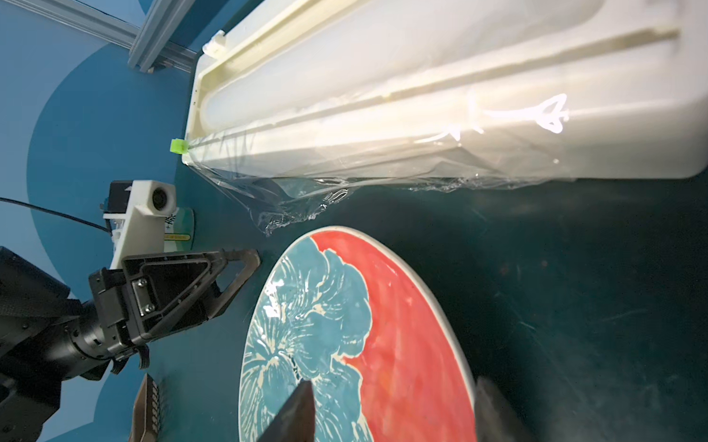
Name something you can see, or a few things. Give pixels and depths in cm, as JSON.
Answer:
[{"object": "plate", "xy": [375, 323], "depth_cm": 18.5}]

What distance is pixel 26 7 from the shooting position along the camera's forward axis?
58.4 centimetres

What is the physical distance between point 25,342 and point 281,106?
305mm

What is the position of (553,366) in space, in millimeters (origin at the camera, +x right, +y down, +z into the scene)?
(82, 56, 123)

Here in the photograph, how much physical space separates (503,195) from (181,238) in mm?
503

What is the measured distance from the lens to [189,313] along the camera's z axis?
30.7 centimetres

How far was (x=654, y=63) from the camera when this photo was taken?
5.7 cm

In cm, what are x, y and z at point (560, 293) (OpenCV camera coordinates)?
(8.6, 2.8, 12.5)

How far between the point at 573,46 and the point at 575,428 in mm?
126

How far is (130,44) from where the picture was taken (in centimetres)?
65.0

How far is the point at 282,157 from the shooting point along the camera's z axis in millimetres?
191

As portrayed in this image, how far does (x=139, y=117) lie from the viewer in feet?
2.229

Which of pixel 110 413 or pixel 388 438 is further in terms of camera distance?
pixel 110 413

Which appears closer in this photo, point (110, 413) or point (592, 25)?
point (592, 25)

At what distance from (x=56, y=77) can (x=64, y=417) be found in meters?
0.578

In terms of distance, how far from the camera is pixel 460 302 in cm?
15.9

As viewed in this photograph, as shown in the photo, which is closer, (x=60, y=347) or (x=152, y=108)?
(x=60, y=347)

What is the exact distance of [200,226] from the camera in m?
0.513
